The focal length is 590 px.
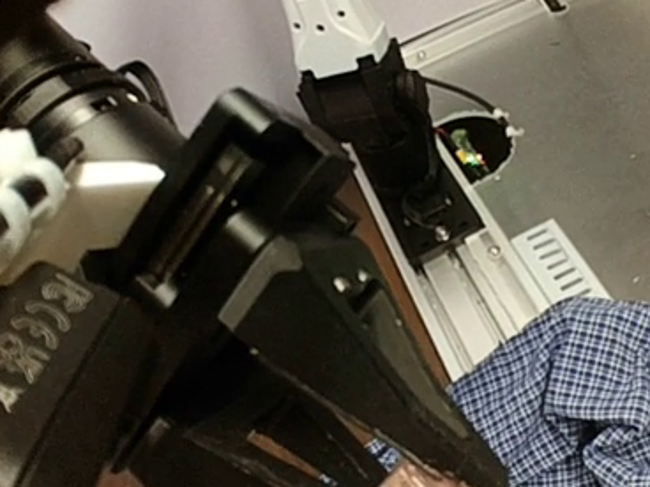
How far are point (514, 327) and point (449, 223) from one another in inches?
4.56

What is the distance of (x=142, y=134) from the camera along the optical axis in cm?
14.1

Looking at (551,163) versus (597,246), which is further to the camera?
(551,163)

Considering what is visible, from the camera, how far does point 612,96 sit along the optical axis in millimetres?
503

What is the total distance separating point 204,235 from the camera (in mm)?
121

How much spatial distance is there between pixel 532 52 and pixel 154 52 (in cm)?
40.4

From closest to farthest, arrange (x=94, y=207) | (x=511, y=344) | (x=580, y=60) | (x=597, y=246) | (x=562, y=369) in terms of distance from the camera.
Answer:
1. (x=94, y=207)
2. (x=562, y=369)
3. (x=511, y=344)
4. (x=597, y=246)
5. (x=580, y=60)

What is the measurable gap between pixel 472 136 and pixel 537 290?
0.187 metres

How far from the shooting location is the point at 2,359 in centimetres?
6.0

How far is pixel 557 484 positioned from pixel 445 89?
41.2 centimetres

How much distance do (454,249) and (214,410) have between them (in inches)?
14.35

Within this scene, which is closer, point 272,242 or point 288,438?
point 272,242

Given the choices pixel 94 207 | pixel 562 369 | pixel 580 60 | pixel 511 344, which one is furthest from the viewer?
pixel 580 60

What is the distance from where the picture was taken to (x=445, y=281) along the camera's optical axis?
458mm

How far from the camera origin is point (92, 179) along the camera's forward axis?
4.02 inches

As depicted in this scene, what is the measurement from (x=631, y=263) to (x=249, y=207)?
36.0cm

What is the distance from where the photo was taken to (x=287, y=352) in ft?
0.382

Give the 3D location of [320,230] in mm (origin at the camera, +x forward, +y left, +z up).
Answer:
(150, 1, 3)

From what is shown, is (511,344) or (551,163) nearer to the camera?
(511,344)

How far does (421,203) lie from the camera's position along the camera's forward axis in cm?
50.2

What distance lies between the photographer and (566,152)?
0.485 m

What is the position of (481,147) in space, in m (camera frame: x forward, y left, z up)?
(0.530, -0.143, 0.089)

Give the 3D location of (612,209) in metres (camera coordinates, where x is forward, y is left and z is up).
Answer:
(0.430, -0.225, 0.028)
